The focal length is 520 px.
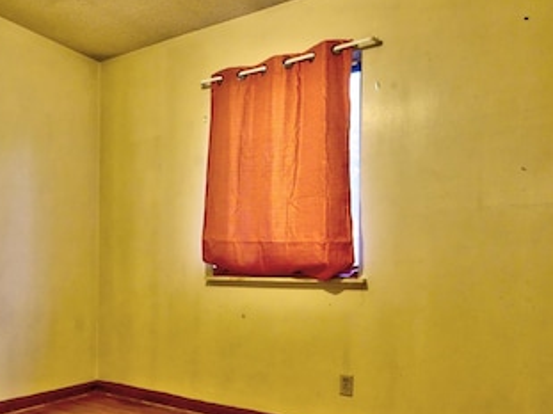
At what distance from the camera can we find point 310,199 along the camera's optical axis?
3.00 meters

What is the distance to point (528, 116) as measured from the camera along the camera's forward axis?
2.68 metres

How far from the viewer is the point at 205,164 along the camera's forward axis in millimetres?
3452

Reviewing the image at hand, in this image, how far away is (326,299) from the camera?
2962mm

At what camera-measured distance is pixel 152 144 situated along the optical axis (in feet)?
12.1

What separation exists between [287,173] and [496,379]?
58.2 inches

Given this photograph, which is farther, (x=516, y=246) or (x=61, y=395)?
(x=61, y=395)

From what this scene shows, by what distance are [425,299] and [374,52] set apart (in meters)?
1.33

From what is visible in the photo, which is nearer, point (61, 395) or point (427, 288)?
point (427, 288)

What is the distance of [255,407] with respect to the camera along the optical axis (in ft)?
10.1

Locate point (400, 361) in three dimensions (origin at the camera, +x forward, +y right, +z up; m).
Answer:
(2.75, 0.62, -0.81)

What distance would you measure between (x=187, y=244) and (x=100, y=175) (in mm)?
996

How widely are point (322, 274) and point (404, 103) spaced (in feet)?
3.19

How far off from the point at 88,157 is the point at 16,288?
117 centimetres

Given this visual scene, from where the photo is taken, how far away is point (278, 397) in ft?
9.90

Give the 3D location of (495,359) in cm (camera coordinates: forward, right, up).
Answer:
(258, 99, -73)

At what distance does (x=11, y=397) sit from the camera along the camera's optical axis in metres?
2.97

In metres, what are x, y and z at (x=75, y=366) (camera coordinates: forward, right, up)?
(3.49, -1.47, -1.18)

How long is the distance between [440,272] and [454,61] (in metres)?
1.04

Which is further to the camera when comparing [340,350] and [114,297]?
[114,297]

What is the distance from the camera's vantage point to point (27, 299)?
317 centimetres
